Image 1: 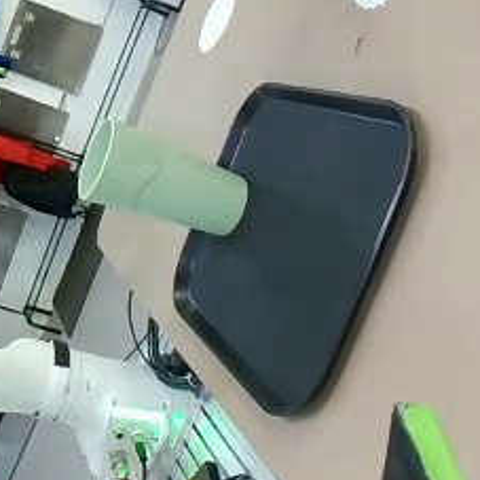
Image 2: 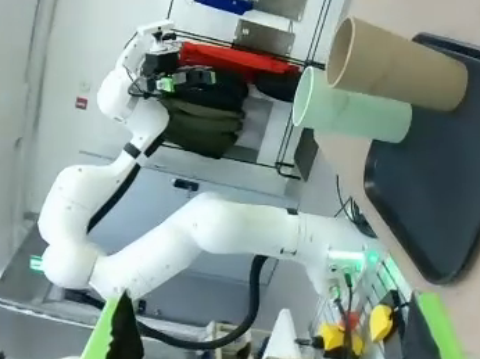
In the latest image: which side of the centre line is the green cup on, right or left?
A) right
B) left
A
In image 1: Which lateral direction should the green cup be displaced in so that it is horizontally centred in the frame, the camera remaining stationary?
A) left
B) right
B
